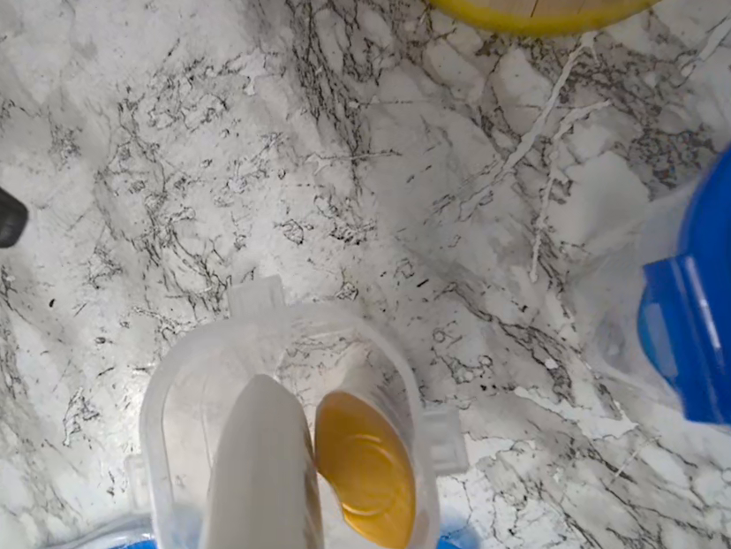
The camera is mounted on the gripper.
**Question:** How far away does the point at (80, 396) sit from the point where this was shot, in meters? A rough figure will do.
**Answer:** 0.30 m

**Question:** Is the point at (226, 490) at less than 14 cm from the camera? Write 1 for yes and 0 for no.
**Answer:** 1

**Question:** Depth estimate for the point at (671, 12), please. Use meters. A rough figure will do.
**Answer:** 0.29 m

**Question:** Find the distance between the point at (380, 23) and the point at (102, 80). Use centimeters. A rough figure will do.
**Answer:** 15 cm

